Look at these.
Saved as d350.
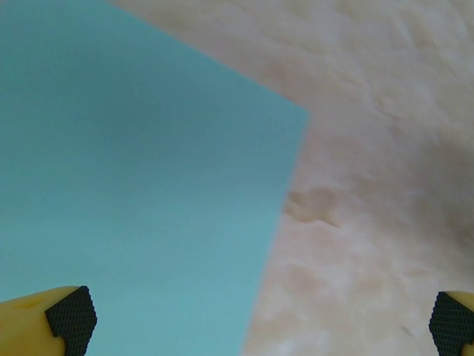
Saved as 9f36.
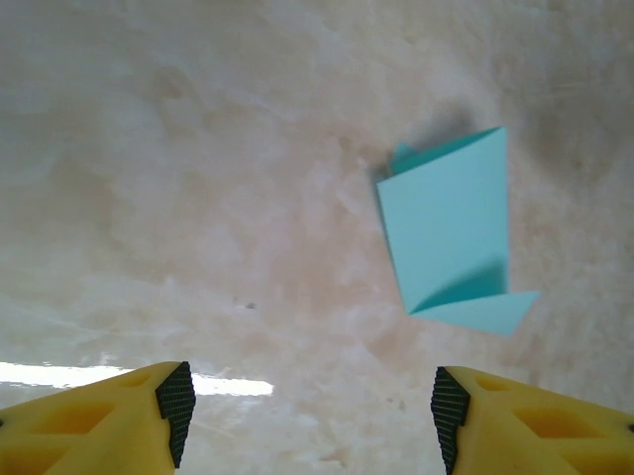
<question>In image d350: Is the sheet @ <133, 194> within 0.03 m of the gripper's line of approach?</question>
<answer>No.</answer>
